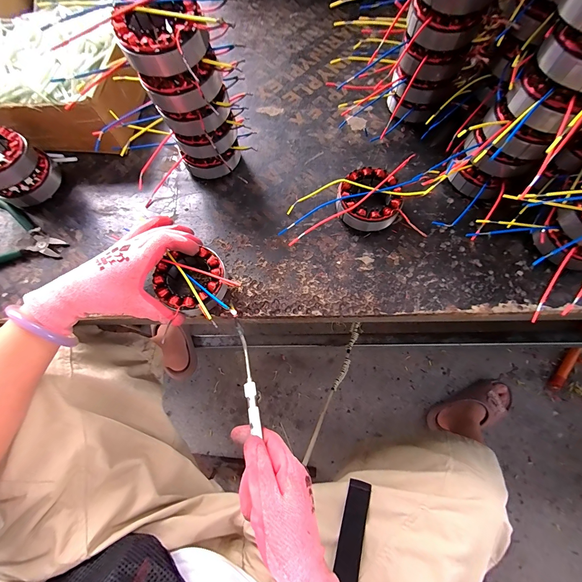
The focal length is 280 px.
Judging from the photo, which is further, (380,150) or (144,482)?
(380,150)

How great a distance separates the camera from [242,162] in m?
0.442

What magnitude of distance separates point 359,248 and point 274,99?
1.038 feet

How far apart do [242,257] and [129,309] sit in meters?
0.154

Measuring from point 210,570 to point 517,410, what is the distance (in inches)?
34.01

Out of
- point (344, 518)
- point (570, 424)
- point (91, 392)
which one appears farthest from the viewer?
point (570, 424)

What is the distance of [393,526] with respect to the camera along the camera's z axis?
1.302ft

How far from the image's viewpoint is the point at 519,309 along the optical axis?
14.05 inches

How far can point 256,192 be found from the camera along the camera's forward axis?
428mm

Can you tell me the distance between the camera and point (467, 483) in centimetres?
42.3

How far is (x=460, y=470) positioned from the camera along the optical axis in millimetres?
453

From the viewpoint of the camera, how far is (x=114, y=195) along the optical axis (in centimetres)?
43.0

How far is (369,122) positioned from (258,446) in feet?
1.625

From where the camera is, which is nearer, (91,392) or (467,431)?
(91,392)

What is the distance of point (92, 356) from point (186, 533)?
261mm

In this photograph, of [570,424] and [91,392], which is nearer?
[91,392]

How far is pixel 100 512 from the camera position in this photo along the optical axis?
0.319 metres

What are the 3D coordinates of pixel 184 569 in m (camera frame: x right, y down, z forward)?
(-0.121, 0.314, 0.320)

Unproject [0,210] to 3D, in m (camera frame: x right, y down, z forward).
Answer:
(-0.434, -0.120, 0.424)

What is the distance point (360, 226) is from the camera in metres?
0.389

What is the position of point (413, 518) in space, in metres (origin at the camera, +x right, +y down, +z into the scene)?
(0.171, 0.318, 0.397)

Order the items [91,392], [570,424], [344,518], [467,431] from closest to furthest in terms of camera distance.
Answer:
1. [91,392]
2. [344,518]
3. [467,431]
4. [570,424]

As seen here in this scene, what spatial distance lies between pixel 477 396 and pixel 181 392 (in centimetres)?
85.0
